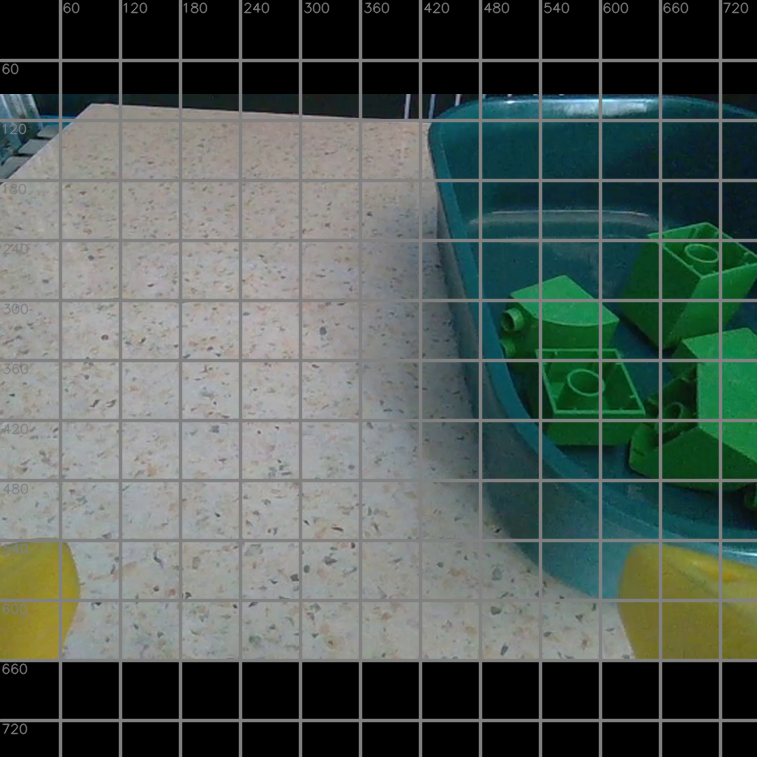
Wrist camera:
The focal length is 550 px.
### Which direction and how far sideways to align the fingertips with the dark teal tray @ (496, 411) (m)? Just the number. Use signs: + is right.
0.040

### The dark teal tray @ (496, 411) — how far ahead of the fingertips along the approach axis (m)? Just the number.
0.059

